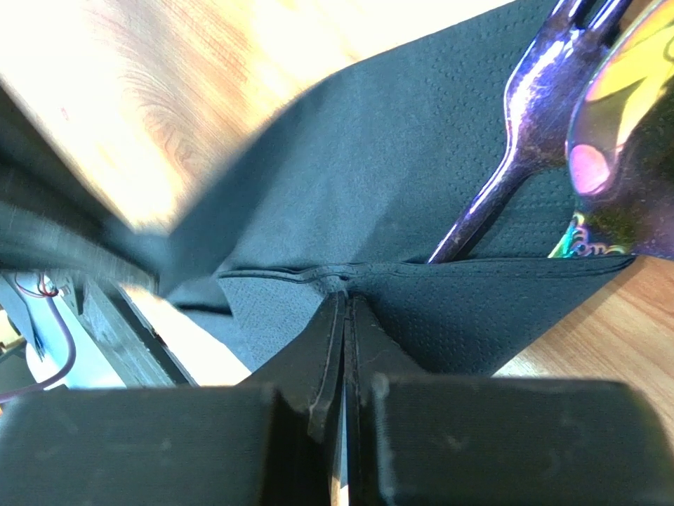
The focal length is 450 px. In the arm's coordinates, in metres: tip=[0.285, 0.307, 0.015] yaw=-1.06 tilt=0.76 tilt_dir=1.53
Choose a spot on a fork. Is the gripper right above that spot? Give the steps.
Fork: at (552, 74)
Spot straight below the gripper: (352, 296)
Error right in the image: about 0.051 m
Error up in the image: about 0.075 m
Image right, in the arm's axes = (cos(yaw), sin(yaw)) = (cos(-1.06), sin(-1.06)) = (0.489, -0.872)
Image up, in the arm's axes = (-sin(yaw), cos(yaw)) = (0.872, 0.489)
Move = error right * image right + error up * image up = 0.051 * (0.489, -0.872) + 0.075 * (0.872, 0.489) = (0.090, -0.008) m
Goal = tip + move = (0.285, 0.307) + (0.090, -0.008) = (0.375, 0.299) m
Distance to move = sqrt(0.090^2 + (-0.008)^2) = 0.090 m
Lined up (within 0.02 m)? 0.090 >= 0.02, so no
